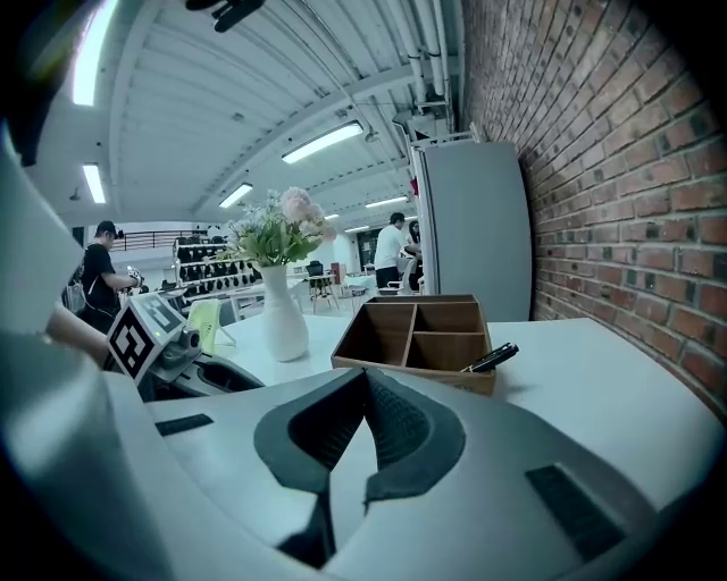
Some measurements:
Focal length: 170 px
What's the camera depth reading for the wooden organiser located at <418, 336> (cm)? 21.5 cm
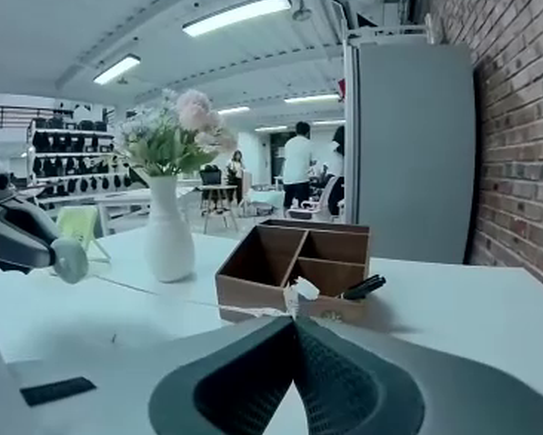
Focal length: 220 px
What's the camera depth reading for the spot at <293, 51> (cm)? 314.2 cm
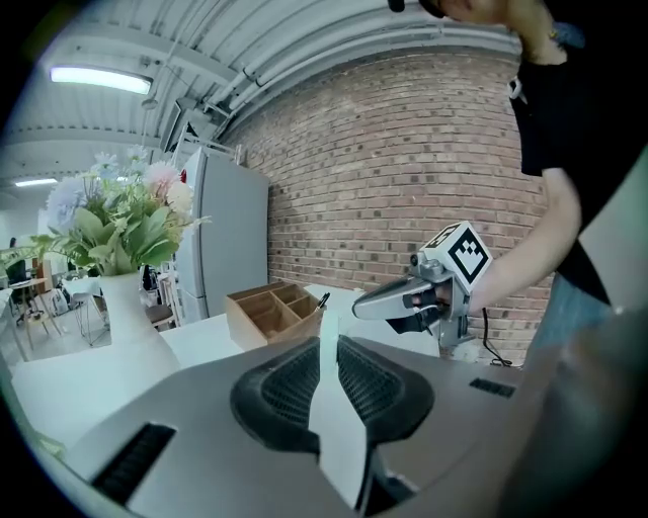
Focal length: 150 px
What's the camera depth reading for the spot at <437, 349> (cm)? 28.6 cm
